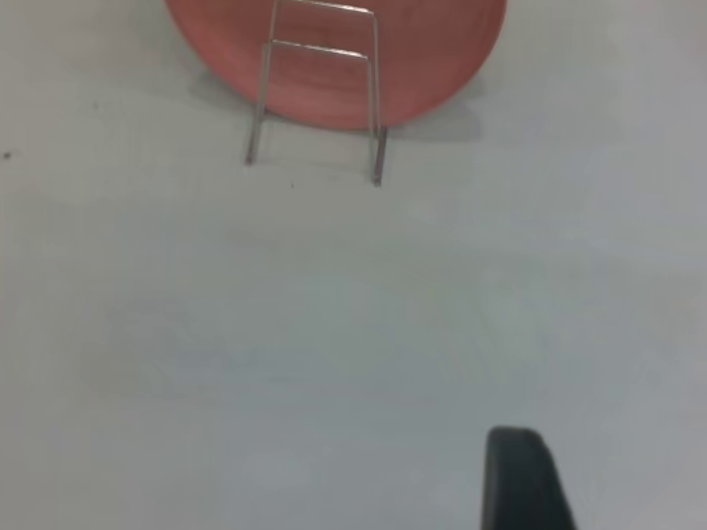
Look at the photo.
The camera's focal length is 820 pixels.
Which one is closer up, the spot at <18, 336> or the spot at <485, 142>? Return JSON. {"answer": "spot at <18, 336>"}
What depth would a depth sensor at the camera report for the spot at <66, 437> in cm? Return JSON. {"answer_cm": 43}
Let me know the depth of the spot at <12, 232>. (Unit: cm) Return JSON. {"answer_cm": 50}
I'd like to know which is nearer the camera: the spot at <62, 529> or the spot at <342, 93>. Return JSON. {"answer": "spot at <62, 529>"}
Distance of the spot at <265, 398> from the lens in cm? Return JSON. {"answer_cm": 45}
